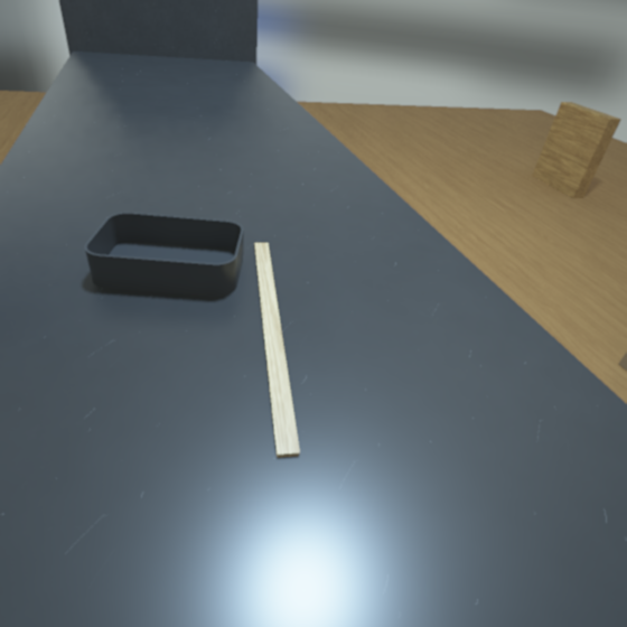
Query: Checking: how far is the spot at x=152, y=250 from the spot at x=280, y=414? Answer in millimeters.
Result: 270 mm
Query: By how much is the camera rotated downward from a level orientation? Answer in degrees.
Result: 37 degrees
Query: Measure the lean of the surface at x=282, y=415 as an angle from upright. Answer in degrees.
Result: 90 degrees
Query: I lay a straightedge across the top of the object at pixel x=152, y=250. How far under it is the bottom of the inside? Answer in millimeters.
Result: 35 mm
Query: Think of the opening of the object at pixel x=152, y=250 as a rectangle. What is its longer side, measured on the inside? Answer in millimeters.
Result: 139 mm
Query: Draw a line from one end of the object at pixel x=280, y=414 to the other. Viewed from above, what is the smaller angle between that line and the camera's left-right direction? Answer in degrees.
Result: 81 degrees
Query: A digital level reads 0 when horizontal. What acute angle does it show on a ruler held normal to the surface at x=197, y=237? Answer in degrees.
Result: 0 degrees
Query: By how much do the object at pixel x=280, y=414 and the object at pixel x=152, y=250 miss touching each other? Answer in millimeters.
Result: 15 mm
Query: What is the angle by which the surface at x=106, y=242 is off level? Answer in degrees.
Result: 90 degrees
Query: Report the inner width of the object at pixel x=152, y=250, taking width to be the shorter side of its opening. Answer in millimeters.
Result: 90 mm
